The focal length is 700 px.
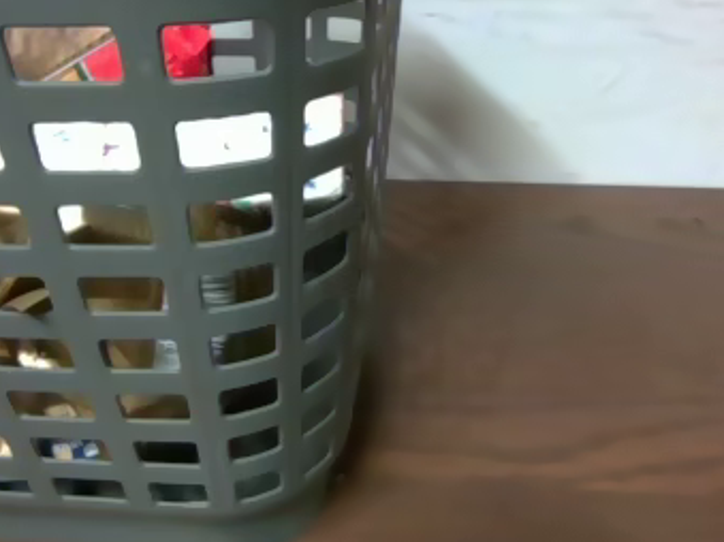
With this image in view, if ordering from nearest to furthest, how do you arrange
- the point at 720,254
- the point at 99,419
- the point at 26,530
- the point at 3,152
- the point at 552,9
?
the point at 3,152, the point at 99,419, the point at 26,530, the point at 720,254, the point at 552,9

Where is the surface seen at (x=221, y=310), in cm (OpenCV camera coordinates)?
(-4.1, 1.1, 20.3)

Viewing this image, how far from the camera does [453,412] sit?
1.180ft

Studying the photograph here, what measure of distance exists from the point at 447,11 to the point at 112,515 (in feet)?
1.469

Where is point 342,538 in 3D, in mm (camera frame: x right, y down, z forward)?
(-8, 114, 294)

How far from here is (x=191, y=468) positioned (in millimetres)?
248

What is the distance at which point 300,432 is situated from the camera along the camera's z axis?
0.252 metres

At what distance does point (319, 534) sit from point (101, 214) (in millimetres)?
172

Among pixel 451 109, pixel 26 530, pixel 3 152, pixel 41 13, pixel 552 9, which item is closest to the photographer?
pixel 41 13

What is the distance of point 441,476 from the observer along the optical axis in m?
0.322

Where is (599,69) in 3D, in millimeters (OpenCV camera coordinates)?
(195, -166, 563)

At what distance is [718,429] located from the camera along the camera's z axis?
34.2 centimetres

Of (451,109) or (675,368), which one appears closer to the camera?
(675,368)

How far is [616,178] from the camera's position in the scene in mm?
608

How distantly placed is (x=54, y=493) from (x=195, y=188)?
15.6cm

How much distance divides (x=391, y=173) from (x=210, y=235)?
0.451 metres

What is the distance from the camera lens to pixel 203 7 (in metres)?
0.153

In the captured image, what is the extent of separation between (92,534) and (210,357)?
130 millimetres

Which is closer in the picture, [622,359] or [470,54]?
[622,359]

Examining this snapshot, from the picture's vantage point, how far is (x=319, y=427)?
264 mm

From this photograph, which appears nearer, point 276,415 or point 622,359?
point 276,415

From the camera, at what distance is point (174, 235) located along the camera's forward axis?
0.186m

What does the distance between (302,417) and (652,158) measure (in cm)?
46.6
